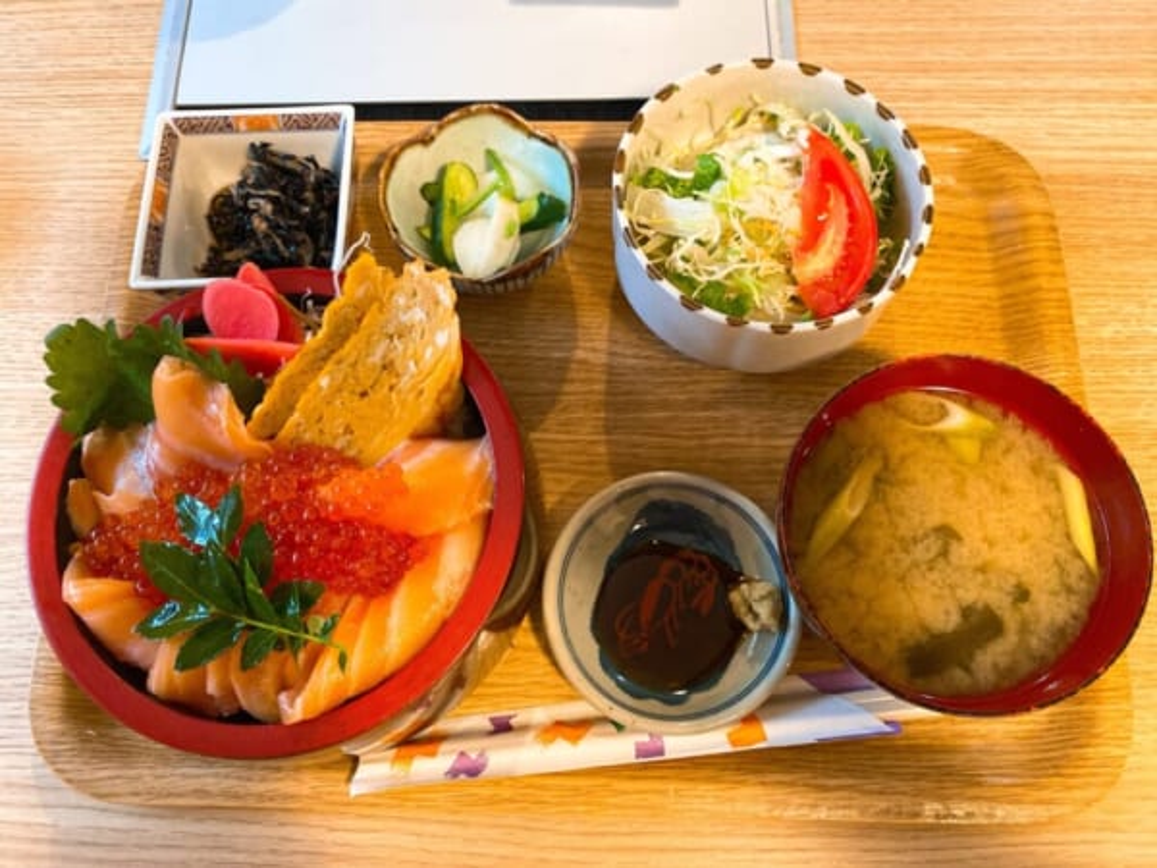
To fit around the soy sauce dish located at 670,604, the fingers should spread 8.9 cm.
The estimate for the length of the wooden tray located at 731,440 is 39.7 cm.
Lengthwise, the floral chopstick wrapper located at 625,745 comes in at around 18.7 cm.
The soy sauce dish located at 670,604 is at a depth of 45.2 cm.
